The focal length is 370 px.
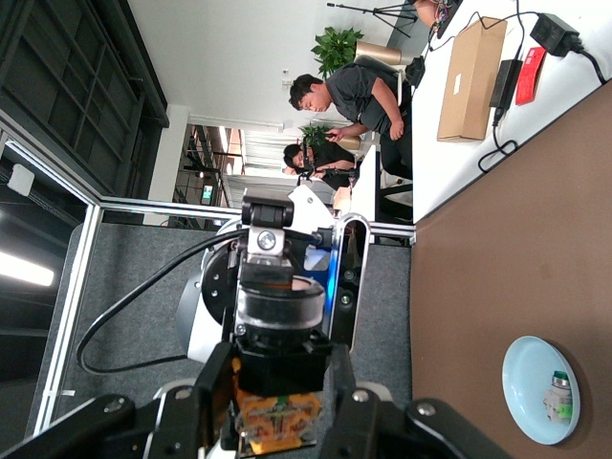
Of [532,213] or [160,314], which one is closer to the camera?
[532,213]

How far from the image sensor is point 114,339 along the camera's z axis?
1.283 meters

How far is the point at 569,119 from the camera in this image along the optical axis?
682 mm

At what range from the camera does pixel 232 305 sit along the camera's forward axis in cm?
25.8

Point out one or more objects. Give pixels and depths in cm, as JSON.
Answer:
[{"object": "switch", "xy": [276, 412], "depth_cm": 14.2}]

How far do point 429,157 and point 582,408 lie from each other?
91.0 centimetres

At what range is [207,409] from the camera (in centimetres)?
12.1

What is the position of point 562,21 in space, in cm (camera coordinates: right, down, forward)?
(49.8, -41.1, 71.9)

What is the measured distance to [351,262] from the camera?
0.298 meters

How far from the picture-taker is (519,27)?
0.851 meters

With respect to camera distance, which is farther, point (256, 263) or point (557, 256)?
point (557, 256)

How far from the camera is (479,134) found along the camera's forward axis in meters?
0.961

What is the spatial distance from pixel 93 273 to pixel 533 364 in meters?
1.370

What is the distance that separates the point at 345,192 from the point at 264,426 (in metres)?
2.695

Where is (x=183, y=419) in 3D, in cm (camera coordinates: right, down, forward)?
(-3.5, 5.3, 10.3)

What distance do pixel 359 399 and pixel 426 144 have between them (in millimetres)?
1355

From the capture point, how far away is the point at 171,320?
1314mm

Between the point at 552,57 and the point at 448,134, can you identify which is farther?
the point at 448,134
